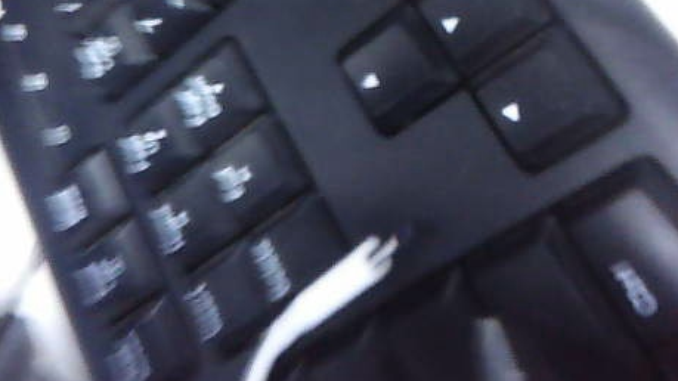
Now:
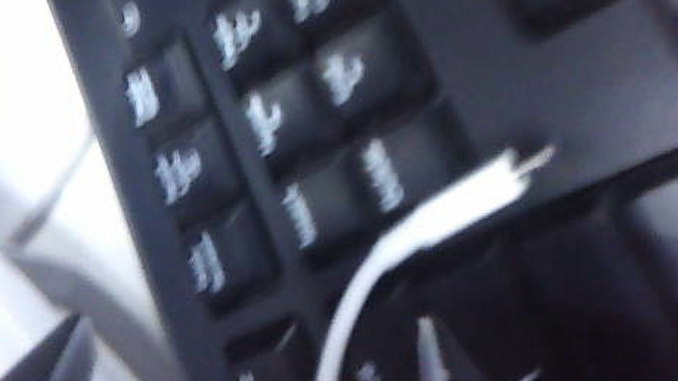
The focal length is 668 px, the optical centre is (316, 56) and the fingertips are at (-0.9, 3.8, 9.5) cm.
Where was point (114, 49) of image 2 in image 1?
[48, 162]
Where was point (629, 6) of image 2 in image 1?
[453, 105]
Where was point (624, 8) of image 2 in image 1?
[449, 107]
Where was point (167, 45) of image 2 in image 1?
[91, 156]
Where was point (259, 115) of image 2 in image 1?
[169, 215]
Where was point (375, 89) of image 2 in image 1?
[262, 187]
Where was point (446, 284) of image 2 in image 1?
[332, 368]
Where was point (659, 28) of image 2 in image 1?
[479, 124]
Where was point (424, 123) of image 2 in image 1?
[303, 217]
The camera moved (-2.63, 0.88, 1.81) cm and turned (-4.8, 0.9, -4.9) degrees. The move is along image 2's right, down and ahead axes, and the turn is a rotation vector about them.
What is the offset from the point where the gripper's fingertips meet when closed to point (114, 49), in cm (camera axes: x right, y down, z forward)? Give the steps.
Same point in image 1: (48, 162)
Lens distortion: small
Corrected for the turn = (48, 162) rotated by (4.8, -0.9, 4.9) degrees = (32, 82)
Shift in x = 32 - 114 = -82 px
Pixels from centre = 32 - 316 = -284 px
Depth = (focal length · move right - pixels from centre · move ahead) / shift = (668 · (-2.63) - (-284) · 1.81) / (-82) = (-1756.84 - (-514.04)) / (-82) = -1242.8 / (-82) = 15.2 cm
Right of the camera = (x - centre x) · depth / focal length = (114 - 316) · 15.2 / 668 = -4.6 cm
Down from the camera = (y - centre y) · depth / focal length = (49 - 56) · 15.2 / 668 = -0.2 cm
From the fingertips = (right, down, depth) - fingertips = (-4.6, -0.2, 15.2) - (-0.9, 3.8, 9.5) = (-3.7, -4.0, 5.7) cm
Between the fingers? no
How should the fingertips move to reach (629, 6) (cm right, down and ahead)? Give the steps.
Same point in image 1: (453, 105)
Lens distortion: small
Corrected for the turn = (453, 105) rotated by (4.8, -0.9, 4.9) degrees = (439, 60)
Shift in x = 439 - 629 = -190 px
Pixels from centre = 439 - 316 = 123 px
Depth = (focal length · move right - pixels from centre · move ahead) / shift = (668 · (-2.63) - 123 · 1.81) / (-190) = (-1756.84 - 222.63) / (-190) = -1979.47 / (-190) = 10.4 cm
Right of the camera = (x - centre x) · depth / focal length = (629 - 316) · 10.4 / 668 = 4.9 cm
Down from the camera = (y - centre y) · depth / focal length = (6 - 56) · 10.4 / 668 = -0.8 cm
From the fingertips = (right, down, depth) - fingertips = (4.9, -0.8, 10.4) - (-0.9, 3.8, 9.5) = (5.8, -4.6, 0.9) cm
Between the fingers? no
